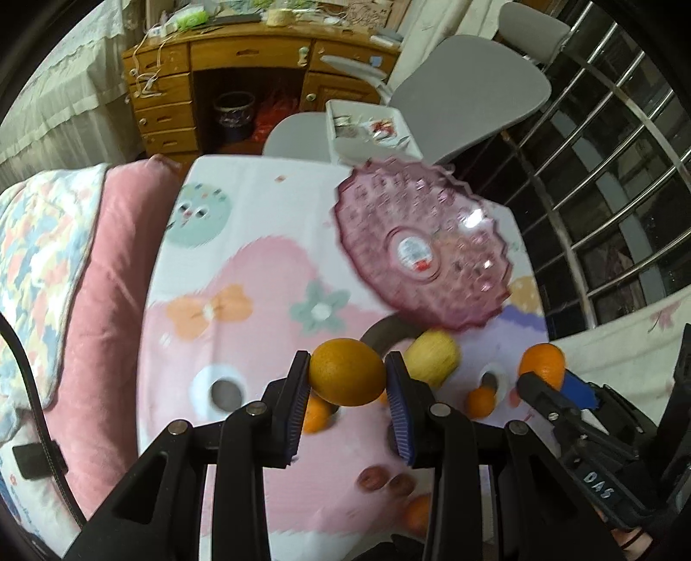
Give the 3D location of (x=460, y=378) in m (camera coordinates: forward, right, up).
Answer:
(0.332, 0.161, -0.118)

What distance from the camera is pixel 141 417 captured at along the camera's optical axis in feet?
0.72

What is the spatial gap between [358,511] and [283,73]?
5.298ft

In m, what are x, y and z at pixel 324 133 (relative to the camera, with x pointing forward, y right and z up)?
(0.736, -0.061, 0.503)

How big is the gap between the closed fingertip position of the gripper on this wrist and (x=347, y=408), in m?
0.18

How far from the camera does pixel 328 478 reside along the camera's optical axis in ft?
0.82

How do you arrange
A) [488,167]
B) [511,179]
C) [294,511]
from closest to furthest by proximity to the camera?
[294,511]
[511,179]
[488,167]

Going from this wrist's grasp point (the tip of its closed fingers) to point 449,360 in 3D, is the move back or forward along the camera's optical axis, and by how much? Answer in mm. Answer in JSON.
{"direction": "forward", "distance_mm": 136}

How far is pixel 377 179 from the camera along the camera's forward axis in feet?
1.19

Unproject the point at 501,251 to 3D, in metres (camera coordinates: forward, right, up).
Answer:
(0.356, 0.241, 0.064)

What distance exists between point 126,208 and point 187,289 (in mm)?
360

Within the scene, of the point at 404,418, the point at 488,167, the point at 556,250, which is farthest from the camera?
the point at 488,167

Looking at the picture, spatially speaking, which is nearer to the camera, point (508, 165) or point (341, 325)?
point (341, 325)

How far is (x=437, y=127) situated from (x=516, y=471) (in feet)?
2.33

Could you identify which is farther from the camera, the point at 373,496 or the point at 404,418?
the point at 373,496

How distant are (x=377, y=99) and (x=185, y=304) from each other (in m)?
1.10

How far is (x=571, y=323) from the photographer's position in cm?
44.5

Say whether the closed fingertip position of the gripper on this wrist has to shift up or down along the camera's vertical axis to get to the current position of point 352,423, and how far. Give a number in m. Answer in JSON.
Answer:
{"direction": "down", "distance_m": 0.115}

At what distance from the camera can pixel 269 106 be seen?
1.09 meters

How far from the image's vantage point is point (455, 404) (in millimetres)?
316

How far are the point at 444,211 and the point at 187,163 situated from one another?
133.2cm

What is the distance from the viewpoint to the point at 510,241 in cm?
46.9

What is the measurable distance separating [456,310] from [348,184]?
211mm

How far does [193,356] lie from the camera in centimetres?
26.6

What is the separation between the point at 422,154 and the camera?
1.980ft

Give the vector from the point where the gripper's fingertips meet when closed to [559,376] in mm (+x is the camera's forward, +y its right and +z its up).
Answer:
(2, 149, -23)

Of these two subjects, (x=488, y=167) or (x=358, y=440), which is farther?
(x=488, y=167)
